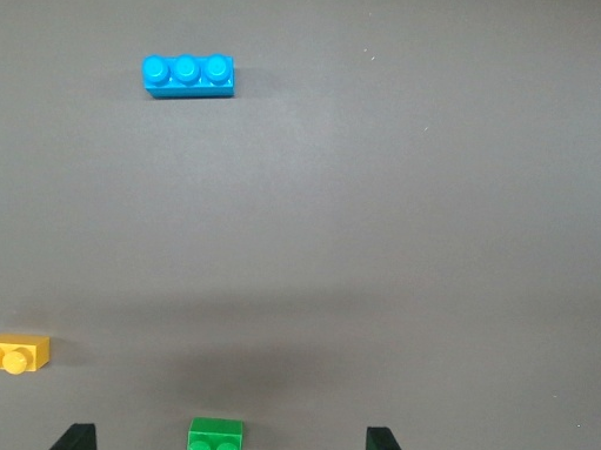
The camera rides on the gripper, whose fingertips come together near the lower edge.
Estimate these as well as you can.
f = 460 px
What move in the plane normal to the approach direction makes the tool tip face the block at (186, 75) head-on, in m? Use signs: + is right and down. [-0.068, -0.226]
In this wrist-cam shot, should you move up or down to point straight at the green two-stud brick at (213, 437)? down
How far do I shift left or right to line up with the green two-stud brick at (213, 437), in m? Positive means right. -0.047
